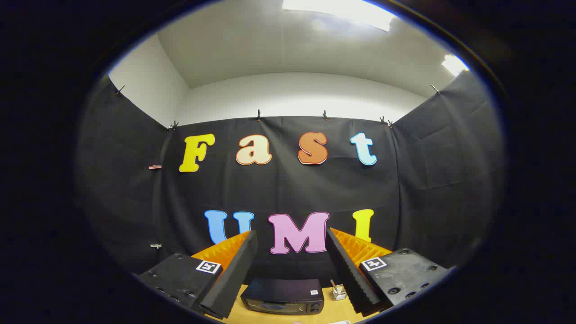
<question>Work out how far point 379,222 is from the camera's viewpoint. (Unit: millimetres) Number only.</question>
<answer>804</answer>
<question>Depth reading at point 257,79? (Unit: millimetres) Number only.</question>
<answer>1870</answer>
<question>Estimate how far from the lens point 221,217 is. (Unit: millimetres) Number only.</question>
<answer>764</answer>
